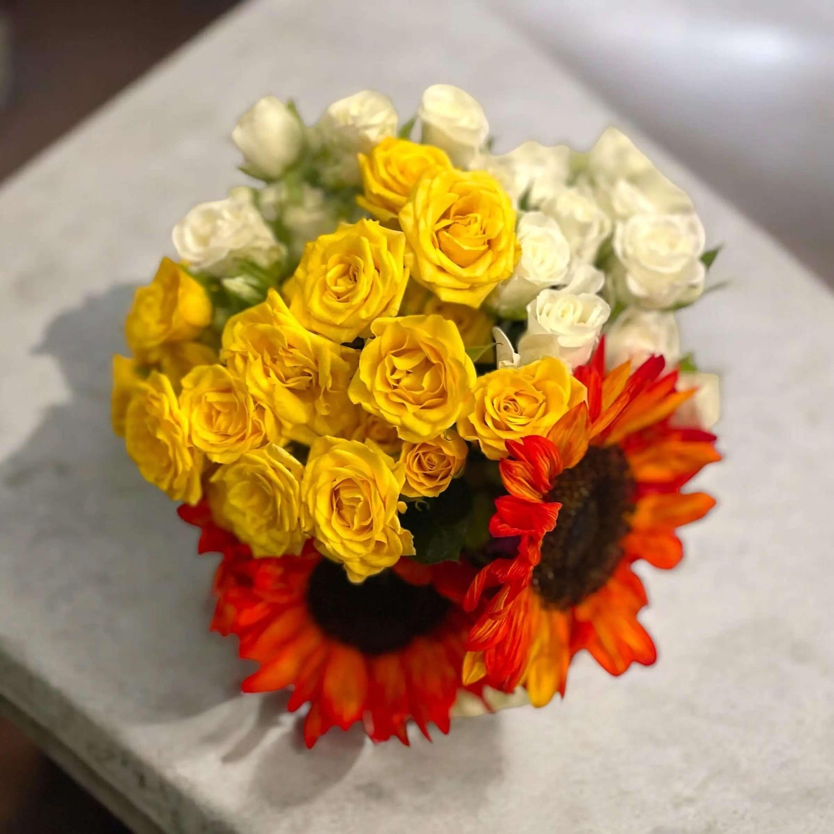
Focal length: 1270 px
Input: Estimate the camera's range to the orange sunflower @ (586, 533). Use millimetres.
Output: 490 mm
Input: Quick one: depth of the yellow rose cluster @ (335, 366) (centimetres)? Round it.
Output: 44 cm
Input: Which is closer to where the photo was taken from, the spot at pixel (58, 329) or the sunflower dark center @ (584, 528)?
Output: The sunflower dark center @ (584, 528)
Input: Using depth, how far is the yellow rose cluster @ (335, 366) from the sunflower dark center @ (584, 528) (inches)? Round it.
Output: 5 in
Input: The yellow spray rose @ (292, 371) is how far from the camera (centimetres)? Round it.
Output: 44 cm
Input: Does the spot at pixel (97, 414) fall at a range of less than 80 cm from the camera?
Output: Yes
